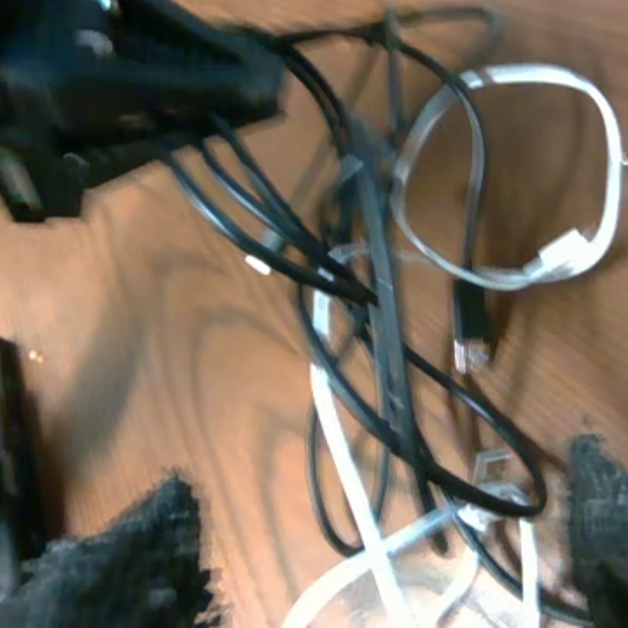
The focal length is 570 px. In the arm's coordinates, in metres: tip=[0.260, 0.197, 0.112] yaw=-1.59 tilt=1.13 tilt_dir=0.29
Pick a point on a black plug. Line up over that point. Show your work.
Black plug: at (471, 314)
Where the gripper would land: (571, 610)
Gap right in the image ≈ -0.015 m
Gap up in the image ≈ 0.110 m
Image right, in the arm's axes = (cos(yaw), sin(yaw)) = (cos(-1.59), sin(-1.59)) = (-0.019, -1.000)
Image up, in the arm's axes = (-sin(yaw), cos(yaw)) = (1.000, -0.019)
Move = gap right * image right + gap up * image up = -0.015 * (-0.019, -1.000) + 0.110 * (1.000, -0.019) = (0.110, 0.013) m
Target = tip + move = (0.260, 0.197) + (0.110, 0.013) = (0.370, 0.210) m
Distance to move = sqrt(0.110^2 + 0.013^2) = 0.111 m
Already lined up (within 0.02 m)? 0.111 >= 0.02, so no
